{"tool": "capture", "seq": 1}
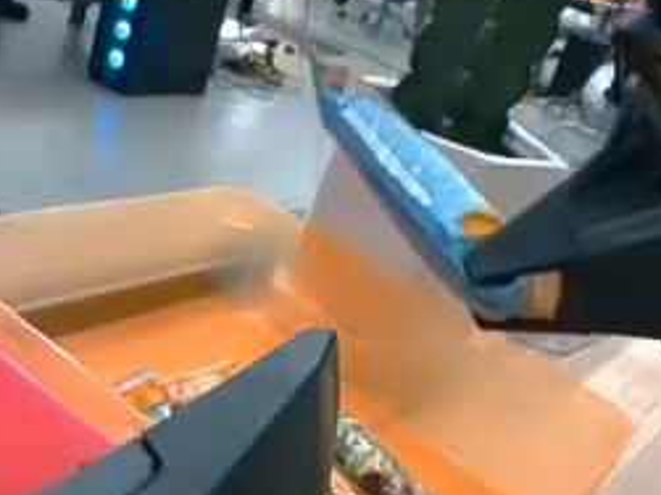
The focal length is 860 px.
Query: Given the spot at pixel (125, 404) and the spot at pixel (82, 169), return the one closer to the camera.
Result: The spot at pixel (125, 404)
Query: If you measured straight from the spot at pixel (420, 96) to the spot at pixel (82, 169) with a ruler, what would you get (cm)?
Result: 239 centimetres
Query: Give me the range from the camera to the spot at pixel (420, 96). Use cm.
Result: 45 centimetres
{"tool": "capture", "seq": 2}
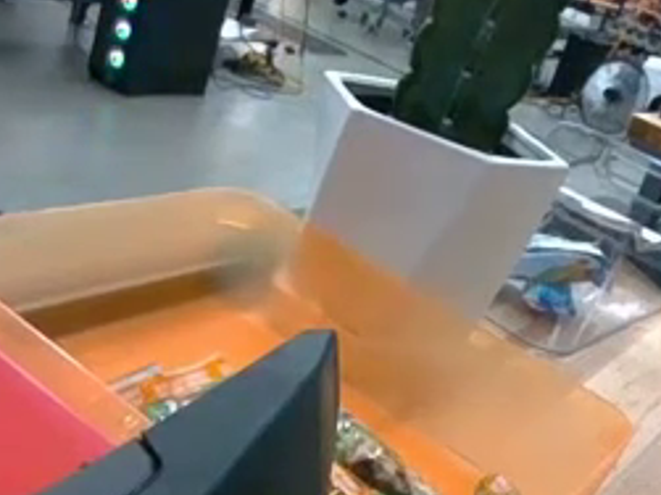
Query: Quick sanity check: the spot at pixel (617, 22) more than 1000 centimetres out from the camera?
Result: Nope
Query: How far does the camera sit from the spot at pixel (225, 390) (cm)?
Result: 9 centimetres
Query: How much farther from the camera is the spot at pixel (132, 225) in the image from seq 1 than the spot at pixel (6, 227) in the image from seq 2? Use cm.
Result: 6 centimetres
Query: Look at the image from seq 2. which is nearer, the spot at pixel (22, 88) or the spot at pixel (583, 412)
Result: The spot at pixel (583, 412)
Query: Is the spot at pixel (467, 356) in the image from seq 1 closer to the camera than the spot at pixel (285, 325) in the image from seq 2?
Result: Yep
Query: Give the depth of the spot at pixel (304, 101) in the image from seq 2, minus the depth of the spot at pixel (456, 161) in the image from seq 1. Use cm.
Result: 365 centimetres
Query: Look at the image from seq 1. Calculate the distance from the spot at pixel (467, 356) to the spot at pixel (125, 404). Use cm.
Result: 19 centimetres
